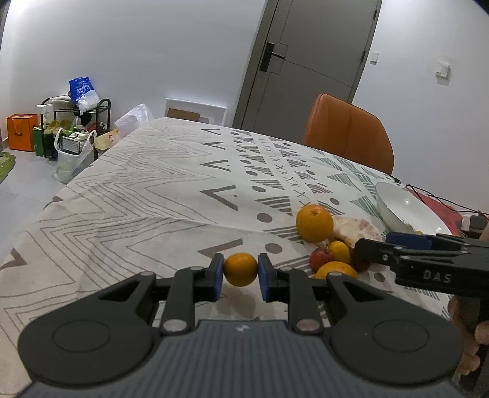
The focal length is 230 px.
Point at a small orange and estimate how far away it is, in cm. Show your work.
Position in the image: (240, 269)
Opposite edges: (240, 252), (240, 287)
Size in the image = 287 − 252 = 35 px
True size ≈ 2.2 cm
Depth = focal length × true size ÷ size in the image = 230 × 2.2 ÷ 35 = 14.5 cm
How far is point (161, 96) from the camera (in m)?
1.487
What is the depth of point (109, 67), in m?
1.279
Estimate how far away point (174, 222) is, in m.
0.211
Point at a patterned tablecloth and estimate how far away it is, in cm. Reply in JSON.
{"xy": [153, 196], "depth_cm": 23.3}
